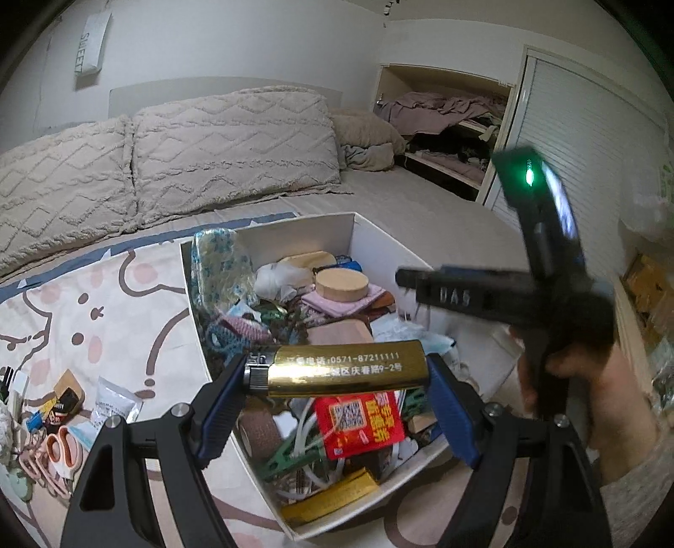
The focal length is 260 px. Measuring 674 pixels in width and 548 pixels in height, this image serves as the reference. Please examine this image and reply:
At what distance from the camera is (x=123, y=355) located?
9.47 inches

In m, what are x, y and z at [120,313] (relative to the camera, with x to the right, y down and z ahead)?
(-0.317, 0.036, 0.284)

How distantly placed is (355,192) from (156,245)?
0.66m

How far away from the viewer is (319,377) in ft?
0.33

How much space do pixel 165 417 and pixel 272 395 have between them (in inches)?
1.82

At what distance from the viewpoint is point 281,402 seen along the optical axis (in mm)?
203

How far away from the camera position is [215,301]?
266 mm

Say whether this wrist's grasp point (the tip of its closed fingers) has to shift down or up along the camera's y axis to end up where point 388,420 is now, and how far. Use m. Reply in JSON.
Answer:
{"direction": "down", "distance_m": 0.072}

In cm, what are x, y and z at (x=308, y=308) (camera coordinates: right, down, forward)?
(-3.2, 2.3, 30.6)

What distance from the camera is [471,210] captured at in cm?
90.2

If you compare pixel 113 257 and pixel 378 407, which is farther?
pixel 113 257

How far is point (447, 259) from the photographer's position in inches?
23.06

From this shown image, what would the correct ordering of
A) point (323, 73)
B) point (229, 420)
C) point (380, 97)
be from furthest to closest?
point (380, 97) > point (323, 73) > point (229, 420)

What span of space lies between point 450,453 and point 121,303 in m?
0.49

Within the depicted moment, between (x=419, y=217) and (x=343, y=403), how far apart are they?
70.5 cm

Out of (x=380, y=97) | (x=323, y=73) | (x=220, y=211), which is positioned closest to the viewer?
(x=220, y=211)

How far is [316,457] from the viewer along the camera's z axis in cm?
15.8

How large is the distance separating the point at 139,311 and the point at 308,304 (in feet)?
0.84

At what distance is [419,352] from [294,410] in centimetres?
13.3

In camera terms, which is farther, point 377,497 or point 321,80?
point 321,80

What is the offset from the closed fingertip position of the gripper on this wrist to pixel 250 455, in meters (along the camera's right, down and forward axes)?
(-0.064, 0.092, 0.029)

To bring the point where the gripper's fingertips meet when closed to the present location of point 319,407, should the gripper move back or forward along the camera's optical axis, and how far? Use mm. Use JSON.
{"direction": "forward", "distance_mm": 55}

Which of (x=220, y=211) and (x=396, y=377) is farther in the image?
(x=220, y=211)

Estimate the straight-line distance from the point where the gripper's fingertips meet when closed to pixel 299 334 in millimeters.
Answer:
116

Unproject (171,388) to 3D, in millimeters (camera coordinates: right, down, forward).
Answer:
(-184, 112, 233)

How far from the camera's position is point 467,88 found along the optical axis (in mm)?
903

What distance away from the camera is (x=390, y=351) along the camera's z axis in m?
0.11
